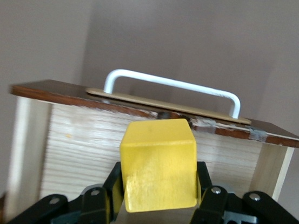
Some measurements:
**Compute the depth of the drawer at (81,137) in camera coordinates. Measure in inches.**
11

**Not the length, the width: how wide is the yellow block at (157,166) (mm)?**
48

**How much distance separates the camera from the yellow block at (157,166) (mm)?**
131

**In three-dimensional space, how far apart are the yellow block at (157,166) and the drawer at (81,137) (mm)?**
183

